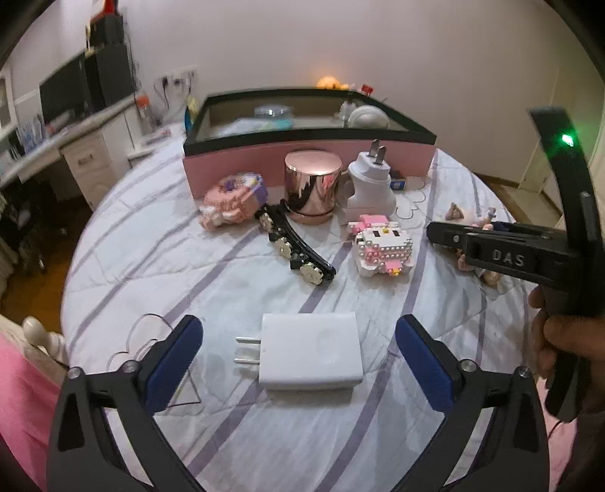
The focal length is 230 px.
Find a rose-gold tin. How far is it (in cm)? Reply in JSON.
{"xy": [312, 185], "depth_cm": 17.0}
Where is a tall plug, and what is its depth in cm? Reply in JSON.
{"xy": [370, 185], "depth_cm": 17.2}
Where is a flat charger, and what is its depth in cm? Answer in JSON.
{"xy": [312, 353], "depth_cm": 10.4}
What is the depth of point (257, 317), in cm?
13.5
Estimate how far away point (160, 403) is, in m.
0.057
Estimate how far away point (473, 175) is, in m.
0.285
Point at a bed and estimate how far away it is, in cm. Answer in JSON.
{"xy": [151, 265], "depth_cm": 15.6}
